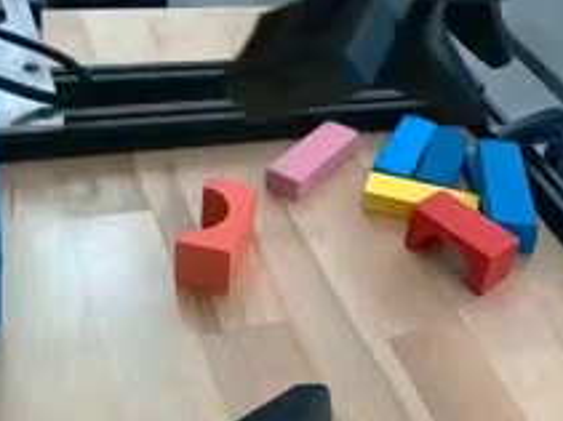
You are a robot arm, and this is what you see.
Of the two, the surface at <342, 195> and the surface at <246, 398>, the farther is the surface at <342, 195>.
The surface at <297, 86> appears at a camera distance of twenty-nine centimetres.
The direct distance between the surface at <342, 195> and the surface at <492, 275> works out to twelve centimetres.
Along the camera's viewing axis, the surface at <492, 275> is forty-nine centimetres out.
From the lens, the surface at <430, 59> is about thirty-three centimetres away.
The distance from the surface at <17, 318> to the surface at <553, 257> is thirty-one centimetres.
